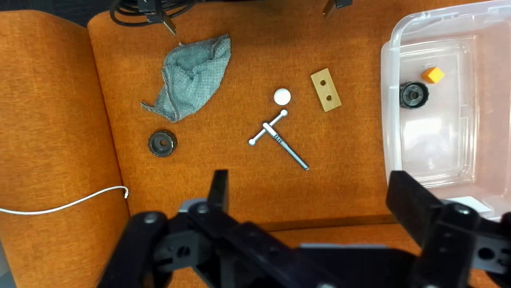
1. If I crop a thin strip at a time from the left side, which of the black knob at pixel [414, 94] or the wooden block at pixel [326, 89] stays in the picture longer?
The black knob
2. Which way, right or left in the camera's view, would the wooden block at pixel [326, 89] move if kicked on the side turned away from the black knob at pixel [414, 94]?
Right
